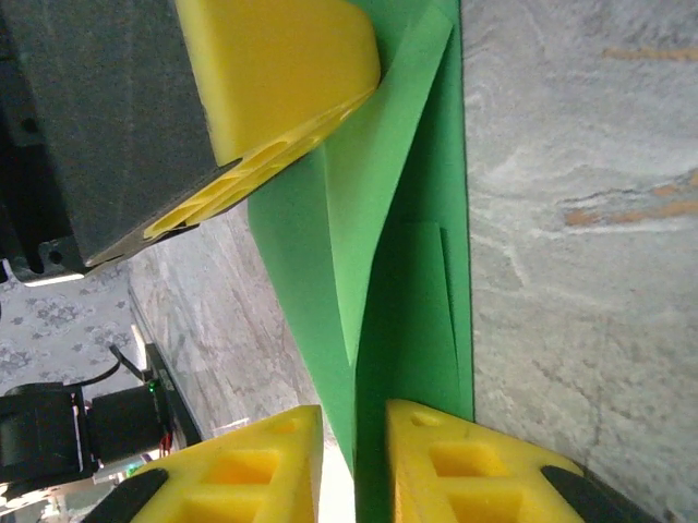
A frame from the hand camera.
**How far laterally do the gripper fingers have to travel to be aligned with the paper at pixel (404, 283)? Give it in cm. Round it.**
Right: 1 cm

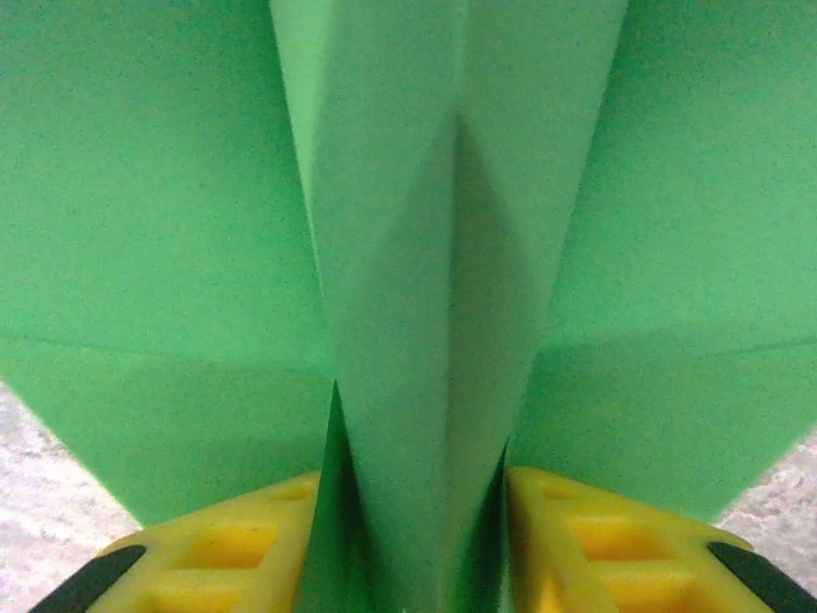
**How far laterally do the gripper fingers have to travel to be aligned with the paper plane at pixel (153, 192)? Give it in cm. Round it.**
Left: 4 cm

